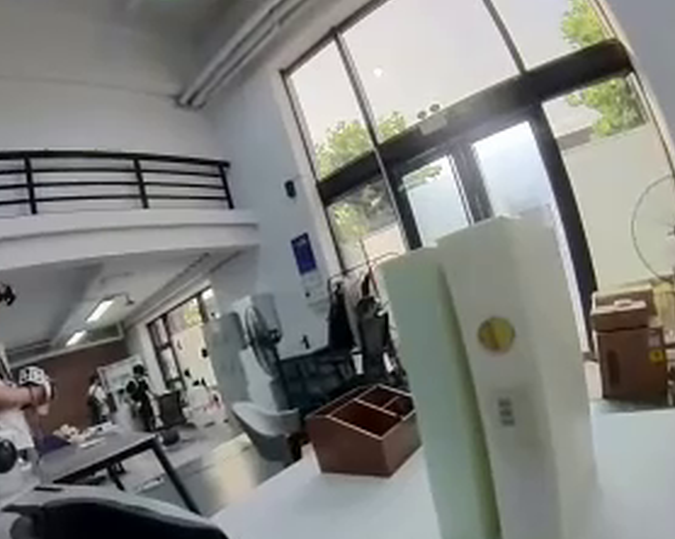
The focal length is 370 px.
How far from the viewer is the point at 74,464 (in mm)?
1264

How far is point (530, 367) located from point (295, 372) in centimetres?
424.6

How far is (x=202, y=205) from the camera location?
4698 millimetres

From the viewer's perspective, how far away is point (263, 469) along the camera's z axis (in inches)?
112.27

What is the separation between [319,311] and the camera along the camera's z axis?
434.3 cm

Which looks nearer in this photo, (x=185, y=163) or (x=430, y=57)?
(x=430, y=57)

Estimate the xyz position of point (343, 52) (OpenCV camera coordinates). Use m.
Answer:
(0.093, -2.601, 4.264)

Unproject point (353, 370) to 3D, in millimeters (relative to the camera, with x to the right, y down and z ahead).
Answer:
(176, 1065, 3785)

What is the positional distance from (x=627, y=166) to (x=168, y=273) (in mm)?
5745

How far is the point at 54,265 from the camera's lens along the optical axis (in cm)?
290.6

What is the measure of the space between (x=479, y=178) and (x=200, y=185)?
11.082 feet

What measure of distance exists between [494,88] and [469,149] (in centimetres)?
61.6

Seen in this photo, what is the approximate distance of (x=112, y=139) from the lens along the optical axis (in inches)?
156.32

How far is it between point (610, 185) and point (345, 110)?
9.455 ft

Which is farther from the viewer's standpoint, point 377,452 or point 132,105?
point 132,105

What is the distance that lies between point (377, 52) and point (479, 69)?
121.0 cm

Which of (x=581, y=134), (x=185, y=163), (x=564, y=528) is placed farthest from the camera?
(x=185, y=163)

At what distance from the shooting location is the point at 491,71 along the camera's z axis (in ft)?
10.960

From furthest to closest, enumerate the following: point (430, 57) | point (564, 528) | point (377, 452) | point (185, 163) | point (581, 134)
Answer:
point (185, 163) > point (430, 57) > point (581, 134) > point (377, 452) > point (564, 528)

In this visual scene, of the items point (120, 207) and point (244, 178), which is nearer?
point (120, 207)

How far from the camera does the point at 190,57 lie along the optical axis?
5271 millimetres

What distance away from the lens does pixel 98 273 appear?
12.842 ft

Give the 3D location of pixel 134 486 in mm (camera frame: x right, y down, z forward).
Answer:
(-2102, 2135, 2945)
